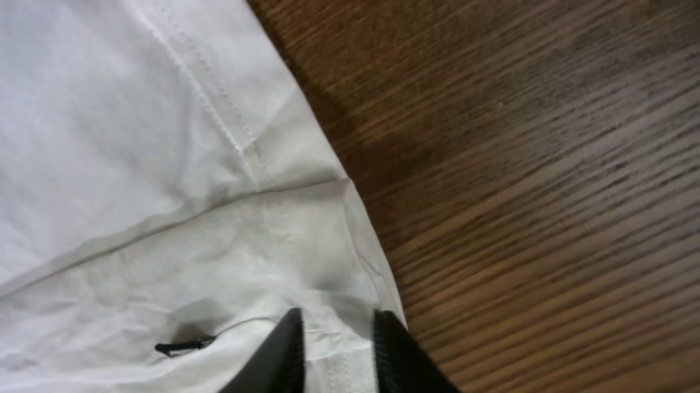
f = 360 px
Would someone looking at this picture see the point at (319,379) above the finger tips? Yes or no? No.
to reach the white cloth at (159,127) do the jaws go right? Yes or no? No.
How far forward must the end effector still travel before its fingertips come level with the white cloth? 2.9 centimeters.
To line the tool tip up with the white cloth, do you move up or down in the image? Up.
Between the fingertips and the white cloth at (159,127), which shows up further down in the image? The fingertips.
